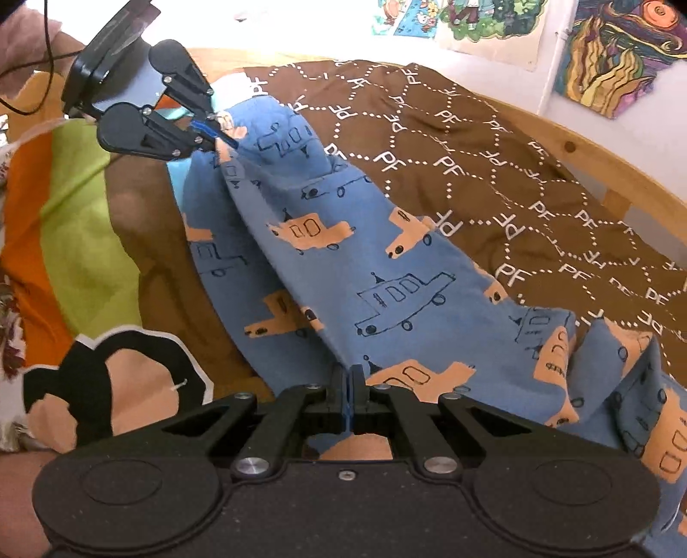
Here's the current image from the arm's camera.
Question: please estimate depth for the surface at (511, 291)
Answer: 26.1 centimeters

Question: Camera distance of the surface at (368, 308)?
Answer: 23.5 centimeters

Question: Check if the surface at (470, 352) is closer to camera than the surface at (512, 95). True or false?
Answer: True

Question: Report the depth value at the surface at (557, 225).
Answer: 34.6 centimeters

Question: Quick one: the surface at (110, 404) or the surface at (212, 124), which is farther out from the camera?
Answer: The surface at (212, 124)

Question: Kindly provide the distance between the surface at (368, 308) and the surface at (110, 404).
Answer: 18.2 centimeters

